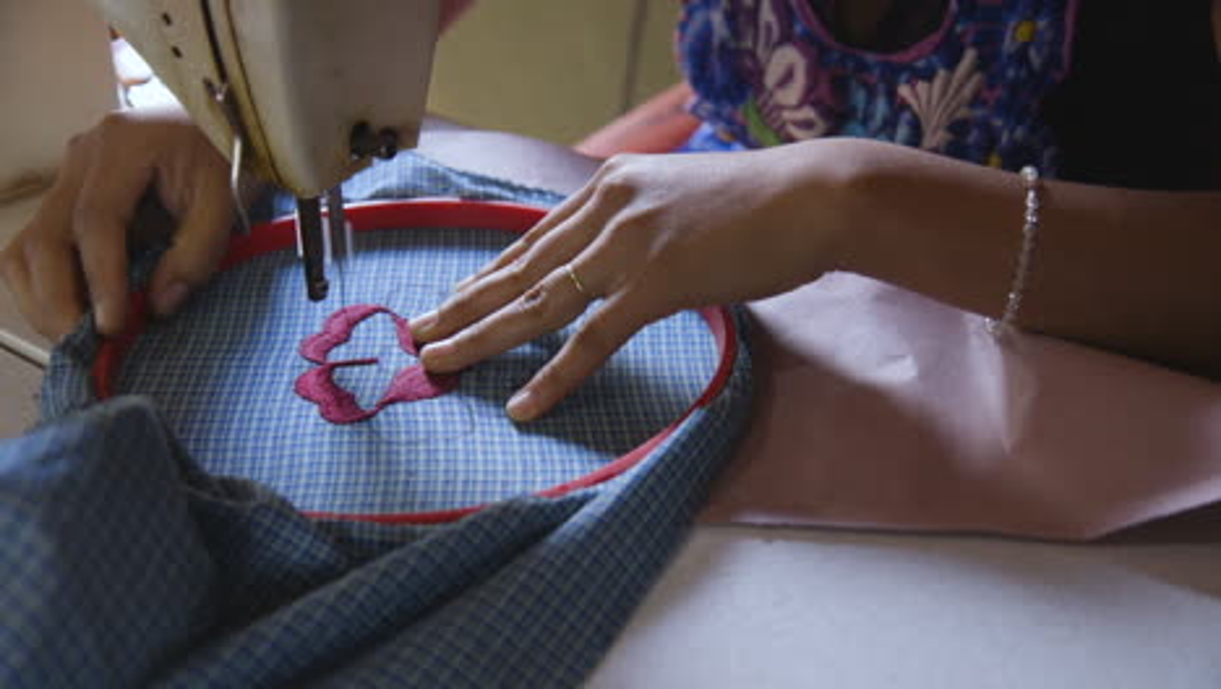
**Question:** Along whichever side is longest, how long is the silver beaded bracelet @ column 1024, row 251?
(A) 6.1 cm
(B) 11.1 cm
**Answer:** (A)

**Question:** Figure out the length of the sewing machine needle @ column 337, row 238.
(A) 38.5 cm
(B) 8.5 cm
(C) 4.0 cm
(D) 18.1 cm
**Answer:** (C)

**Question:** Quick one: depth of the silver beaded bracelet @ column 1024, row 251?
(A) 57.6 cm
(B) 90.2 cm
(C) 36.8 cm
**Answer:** (A)

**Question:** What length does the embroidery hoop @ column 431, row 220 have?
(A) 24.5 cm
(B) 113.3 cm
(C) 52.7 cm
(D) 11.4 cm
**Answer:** (A)

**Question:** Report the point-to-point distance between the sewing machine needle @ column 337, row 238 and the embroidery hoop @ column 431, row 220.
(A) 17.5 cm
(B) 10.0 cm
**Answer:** (B)

